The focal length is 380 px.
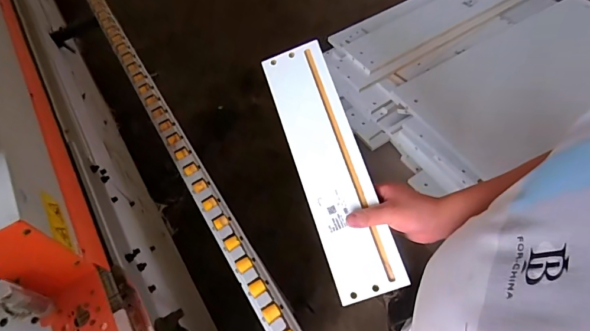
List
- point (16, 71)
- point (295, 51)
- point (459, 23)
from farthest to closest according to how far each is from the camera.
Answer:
1. point (459, 23)
2. point (16, 71)
3. point (295, 51)

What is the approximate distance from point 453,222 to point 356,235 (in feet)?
0.437

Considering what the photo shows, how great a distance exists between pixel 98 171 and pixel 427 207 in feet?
2.608

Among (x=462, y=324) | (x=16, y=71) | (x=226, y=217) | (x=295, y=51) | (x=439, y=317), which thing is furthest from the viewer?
(x=16, y=71)

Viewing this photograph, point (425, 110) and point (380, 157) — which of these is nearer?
point (425, 110)

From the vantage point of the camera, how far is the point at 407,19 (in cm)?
131.9

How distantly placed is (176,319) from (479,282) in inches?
25.05

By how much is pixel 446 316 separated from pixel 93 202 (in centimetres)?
72.1

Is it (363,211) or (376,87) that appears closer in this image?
(363,211)

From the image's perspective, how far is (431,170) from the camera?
3.676 ft

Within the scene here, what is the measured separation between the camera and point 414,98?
44.65 inches

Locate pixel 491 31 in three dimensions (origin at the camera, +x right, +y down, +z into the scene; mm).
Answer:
(657, -448, 1250)

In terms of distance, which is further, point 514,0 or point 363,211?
point 514,0

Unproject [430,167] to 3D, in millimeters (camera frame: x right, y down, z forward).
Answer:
(401, 7, 1121)

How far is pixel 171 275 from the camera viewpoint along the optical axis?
1331 mm

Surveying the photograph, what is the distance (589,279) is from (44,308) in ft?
2.223

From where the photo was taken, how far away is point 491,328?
0.273 m

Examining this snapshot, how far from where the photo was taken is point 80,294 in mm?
606

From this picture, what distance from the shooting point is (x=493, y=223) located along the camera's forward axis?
33.1cm

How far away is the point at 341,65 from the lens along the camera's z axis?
48.99 inches

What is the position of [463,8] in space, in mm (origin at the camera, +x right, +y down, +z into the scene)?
(582, -543, 1296)

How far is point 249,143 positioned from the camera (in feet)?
6.183

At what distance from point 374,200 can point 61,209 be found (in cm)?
49.6
